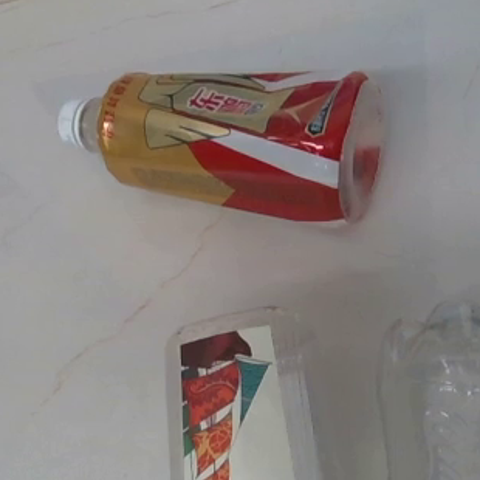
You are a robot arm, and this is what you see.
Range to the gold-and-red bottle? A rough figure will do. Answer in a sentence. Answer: It's 27 cm away.
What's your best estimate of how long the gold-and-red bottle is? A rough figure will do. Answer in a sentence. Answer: I'd put the gold-and-red bottle at 17 cm.
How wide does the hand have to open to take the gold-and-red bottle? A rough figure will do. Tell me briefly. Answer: Best guess: 6 cm.
